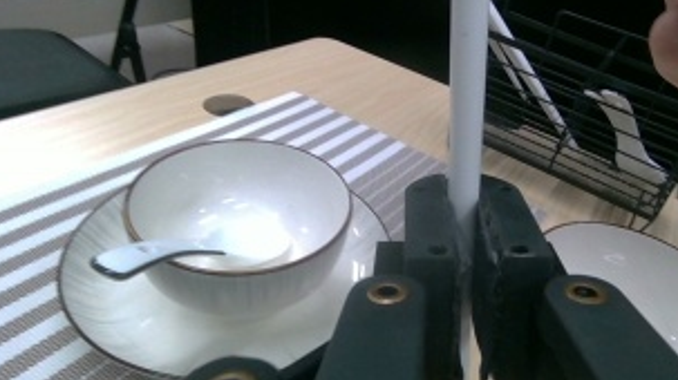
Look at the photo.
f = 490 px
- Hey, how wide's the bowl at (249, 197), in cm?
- 10.6 cm.
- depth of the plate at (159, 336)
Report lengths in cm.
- 25.3 cm.
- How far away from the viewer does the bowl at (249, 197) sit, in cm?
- 30.2 cm.
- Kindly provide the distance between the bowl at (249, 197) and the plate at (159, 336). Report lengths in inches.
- 3.6 in.
